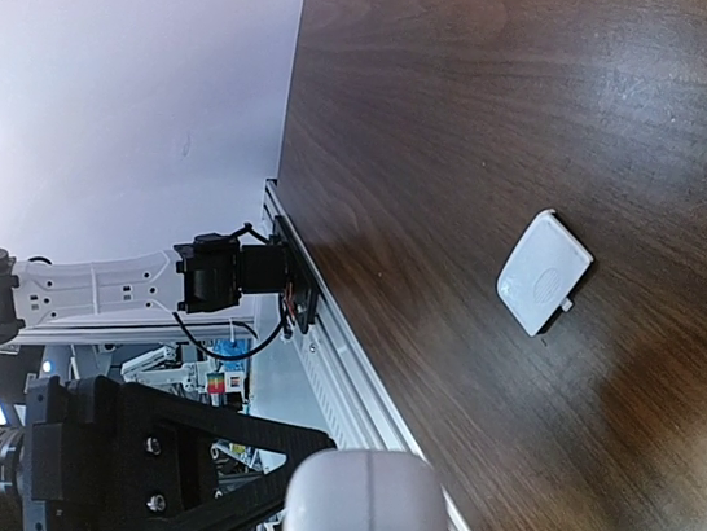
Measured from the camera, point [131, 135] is 0.590 m away.
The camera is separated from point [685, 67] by 0.110 m.
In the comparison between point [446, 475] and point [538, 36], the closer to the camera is point [538, 36].
